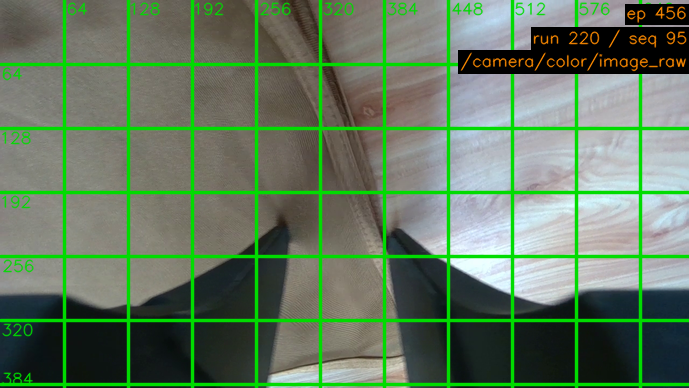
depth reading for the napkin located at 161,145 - 12.7 cm.
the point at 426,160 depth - 12.7 cm.
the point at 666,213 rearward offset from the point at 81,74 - 2.7 cm.
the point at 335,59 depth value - 10.6 cm.
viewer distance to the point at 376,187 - 13.5 cm.
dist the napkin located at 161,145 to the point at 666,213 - 19.8 cm.
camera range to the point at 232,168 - 13.2 cm.
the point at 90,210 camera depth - 14.8 cm.
